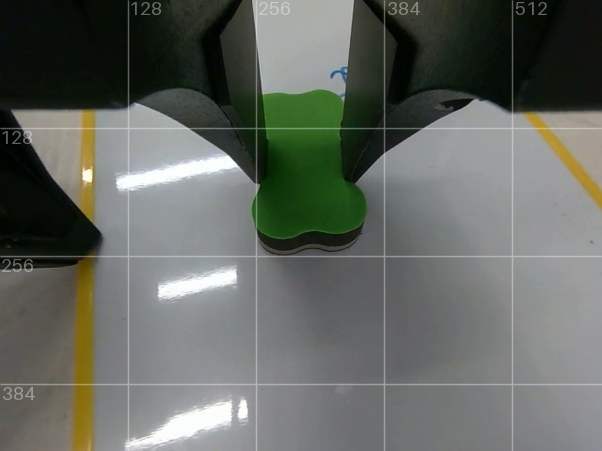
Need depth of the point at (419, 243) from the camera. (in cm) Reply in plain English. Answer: 14.9cm, roughly.
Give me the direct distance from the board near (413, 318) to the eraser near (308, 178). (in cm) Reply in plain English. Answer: Roughly 6.5cm in a straight line.
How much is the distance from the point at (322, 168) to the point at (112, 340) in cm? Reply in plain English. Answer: Around 9.8cm, point to point.
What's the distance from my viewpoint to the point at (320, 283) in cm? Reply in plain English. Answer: That's 14.1cm.
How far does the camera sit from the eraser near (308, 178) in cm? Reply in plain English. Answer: Looks like 13.9cm.
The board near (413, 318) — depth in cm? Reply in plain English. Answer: 13.4cm.
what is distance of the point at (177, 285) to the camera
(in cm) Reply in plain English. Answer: Close to 13.9cm.
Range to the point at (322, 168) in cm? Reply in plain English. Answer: Somewhere near 14.1cm.
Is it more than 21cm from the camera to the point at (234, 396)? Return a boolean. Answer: false
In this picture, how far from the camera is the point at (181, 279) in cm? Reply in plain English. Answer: About 14.1cm.
